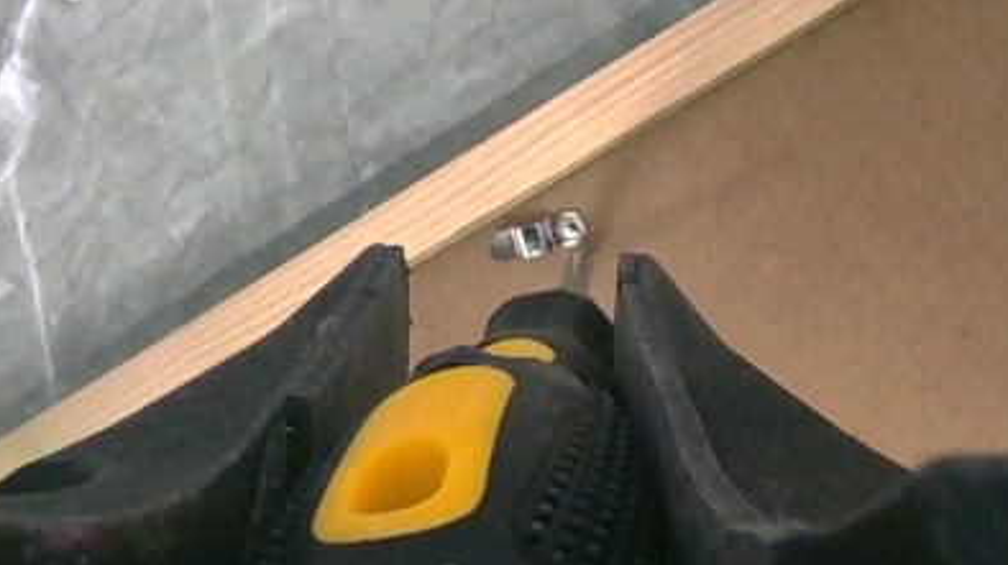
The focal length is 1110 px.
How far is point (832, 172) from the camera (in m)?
0.251
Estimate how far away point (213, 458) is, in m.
0.078
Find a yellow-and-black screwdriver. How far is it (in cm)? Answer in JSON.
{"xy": [459, 548], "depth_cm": 7.9}
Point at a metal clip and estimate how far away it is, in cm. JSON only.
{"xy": [541, 236], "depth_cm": 26.4}
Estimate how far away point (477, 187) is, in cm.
25.8
